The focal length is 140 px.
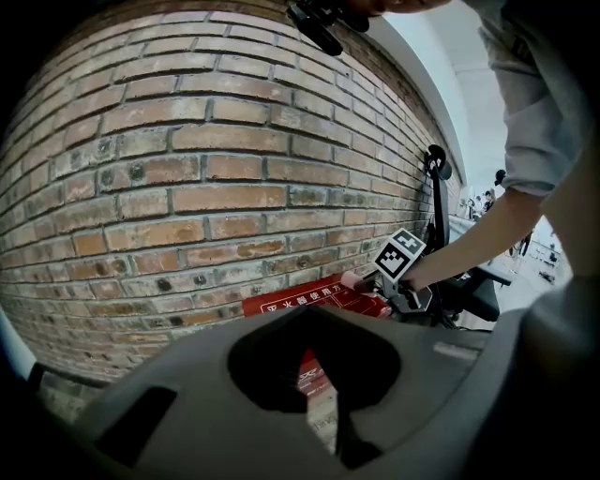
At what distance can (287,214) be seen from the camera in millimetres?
333

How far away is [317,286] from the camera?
0.40 m

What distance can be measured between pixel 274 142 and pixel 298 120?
0.273 feet

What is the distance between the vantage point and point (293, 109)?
0.833 feet

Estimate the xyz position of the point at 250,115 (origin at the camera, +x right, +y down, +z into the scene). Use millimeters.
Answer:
(-103, -247, 222)

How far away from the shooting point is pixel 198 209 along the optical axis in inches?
9.30

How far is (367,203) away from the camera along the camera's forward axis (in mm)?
461

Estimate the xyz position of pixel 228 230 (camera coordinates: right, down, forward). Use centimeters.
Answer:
(-15.5, -1.7, 27.7)

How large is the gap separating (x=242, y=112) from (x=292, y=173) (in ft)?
0.55

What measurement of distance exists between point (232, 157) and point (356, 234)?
17.20 inches

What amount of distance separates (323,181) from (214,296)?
1.328 feet

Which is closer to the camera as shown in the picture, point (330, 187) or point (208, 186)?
point (208, 186)

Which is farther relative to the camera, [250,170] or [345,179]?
[345,179]

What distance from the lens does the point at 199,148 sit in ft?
0.66

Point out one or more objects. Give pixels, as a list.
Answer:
- forearm (469, 239)

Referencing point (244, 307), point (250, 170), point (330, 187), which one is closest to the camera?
point (250, 170)

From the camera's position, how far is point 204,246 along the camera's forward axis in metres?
0.26

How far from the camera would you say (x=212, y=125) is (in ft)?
0.65
